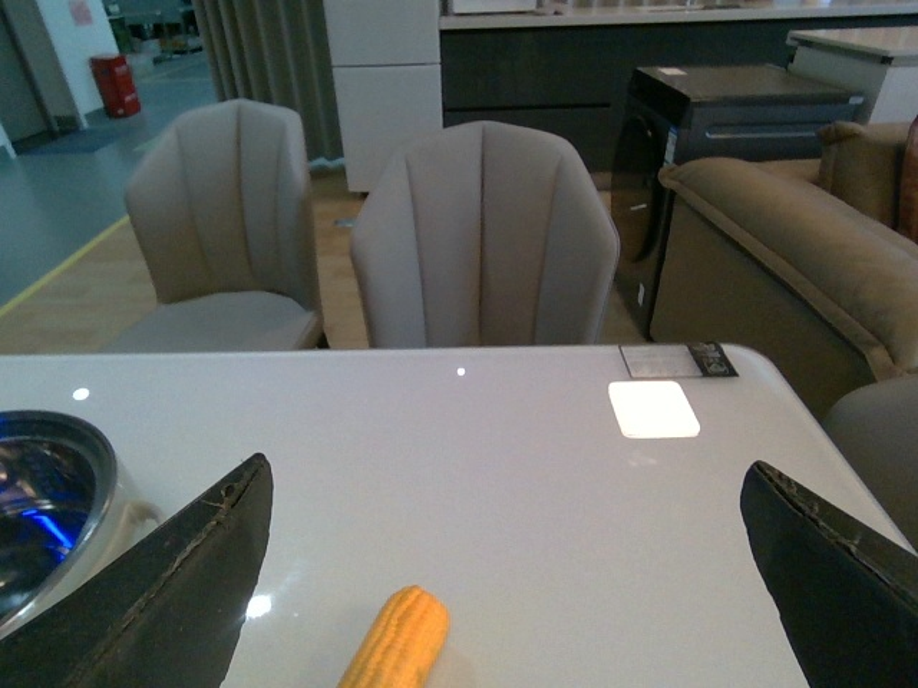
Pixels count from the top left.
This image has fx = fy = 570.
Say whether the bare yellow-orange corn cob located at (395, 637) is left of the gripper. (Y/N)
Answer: Y.
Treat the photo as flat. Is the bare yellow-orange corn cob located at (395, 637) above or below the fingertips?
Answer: Below.
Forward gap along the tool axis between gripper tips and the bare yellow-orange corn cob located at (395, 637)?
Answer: Approx. 153 millimetres.
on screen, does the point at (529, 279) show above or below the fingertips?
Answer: Above.
